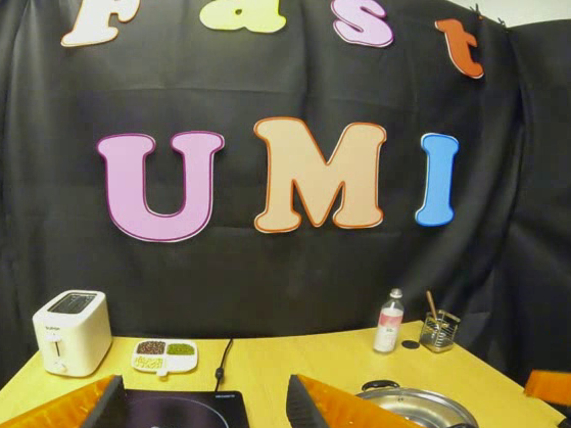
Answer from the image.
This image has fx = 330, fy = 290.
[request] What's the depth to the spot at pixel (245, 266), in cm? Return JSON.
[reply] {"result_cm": 77.8}
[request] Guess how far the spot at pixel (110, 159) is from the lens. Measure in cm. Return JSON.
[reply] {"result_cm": 68.2}
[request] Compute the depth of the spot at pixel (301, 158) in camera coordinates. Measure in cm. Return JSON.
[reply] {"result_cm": 77.9}
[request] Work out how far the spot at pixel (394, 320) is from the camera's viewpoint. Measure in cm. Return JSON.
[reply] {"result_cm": 71.5}
